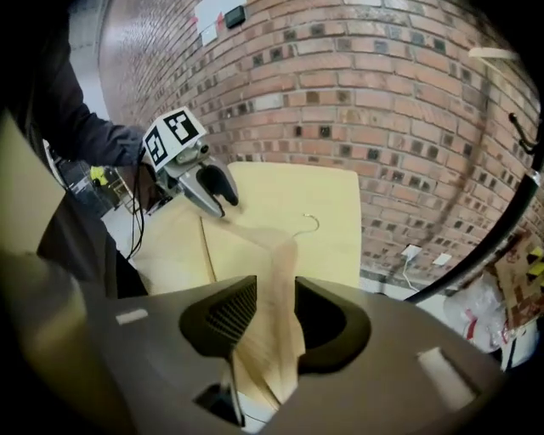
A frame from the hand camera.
| less depth (the spot at pixel (303, 253) vs the spot at pixel (159, 211)) | spot at pixel (303, 253) |
| estimated 3D distance, the spot at pixel (254, 179) to the spot at pixel (190, 155) (cm) | 27.8 |
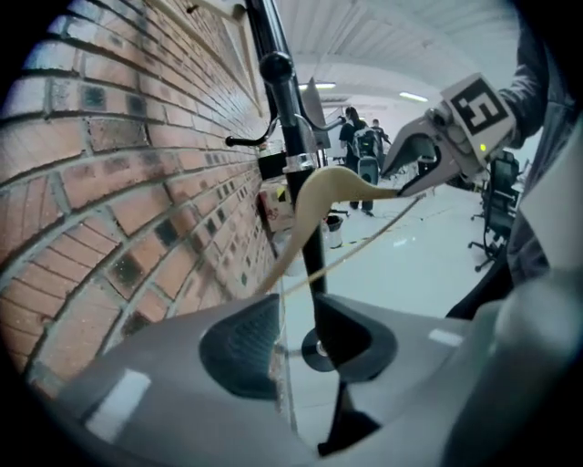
| less depth (the spot at pixel (244, 218) vs the spot at pixel (298, 279)) | spot at pixel (244, 218) |
| estimated 3D distance, the spot at pixel (214, 181) to the spot at pixel (176, 249) (cm) | 26.8 |
